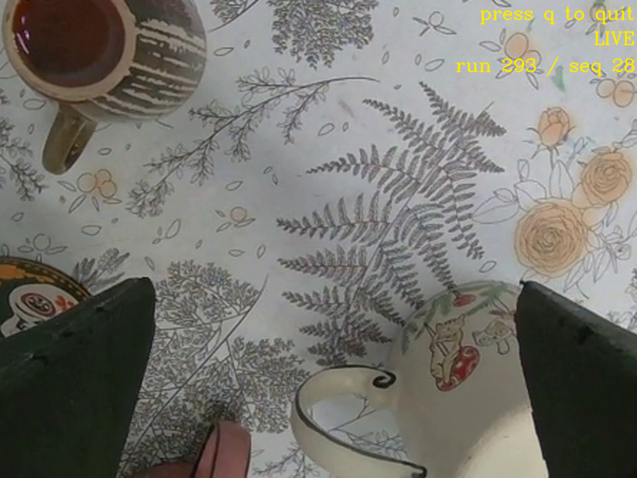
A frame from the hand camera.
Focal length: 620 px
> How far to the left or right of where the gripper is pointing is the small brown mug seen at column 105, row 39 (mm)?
left by 73 mm
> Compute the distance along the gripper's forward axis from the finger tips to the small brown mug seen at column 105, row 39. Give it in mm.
about 88 mm
